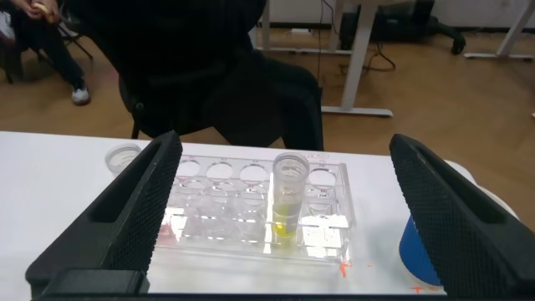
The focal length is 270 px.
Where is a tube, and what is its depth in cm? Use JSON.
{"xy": [287, 201], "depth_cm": 23.9}
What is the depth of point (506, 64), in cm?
221.4
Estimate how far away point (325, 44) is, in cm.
259.1
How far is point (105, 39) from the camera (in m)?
0.67
